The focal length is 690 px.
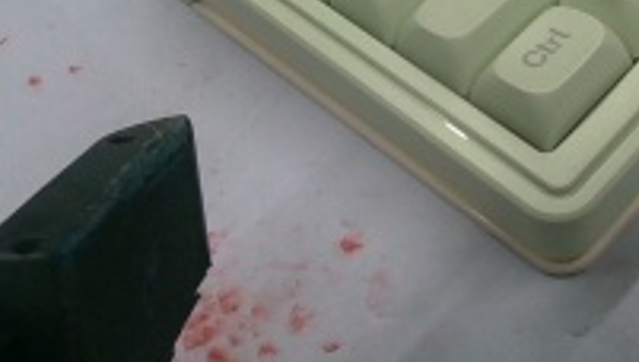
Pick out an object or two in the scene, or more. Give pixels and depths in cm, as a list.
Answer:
- Ctrl key [551,61]: 10.8 cm

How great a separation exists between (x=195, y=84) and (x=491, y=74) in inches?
3.47

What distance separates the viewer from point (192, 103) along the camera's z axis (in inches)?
6.90

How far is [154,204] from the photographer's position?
0.090 metres

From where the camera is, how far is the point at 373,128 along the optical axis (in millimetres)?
143

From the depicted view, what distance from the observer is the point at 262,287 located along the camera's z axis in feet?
0.465

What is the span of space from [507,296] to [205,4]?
110 millimetres

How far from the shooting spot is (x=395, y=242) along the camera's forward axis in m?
0.136

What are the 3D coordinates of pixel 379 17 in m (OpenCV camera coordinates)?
(0.011, -0.030, 0.128)

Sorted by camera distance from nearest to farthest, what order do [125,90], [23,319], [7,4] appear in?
[23,319], [125,90], [7,4]

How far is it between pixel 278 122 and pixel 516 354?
0.077 meters

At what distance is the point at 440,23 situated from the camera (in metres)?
0.119

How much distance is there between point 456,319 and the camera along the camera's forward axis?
4.86 inches

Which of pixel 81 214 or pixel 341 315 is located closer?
pixel 81 214

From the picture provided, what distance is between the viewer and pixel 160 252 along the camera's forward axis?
0.092 meters

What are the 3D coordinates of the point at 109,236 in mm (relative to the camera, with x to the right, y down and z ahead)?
(-23, 6, 81)

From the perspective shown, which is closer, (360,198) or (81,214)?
(81,214)
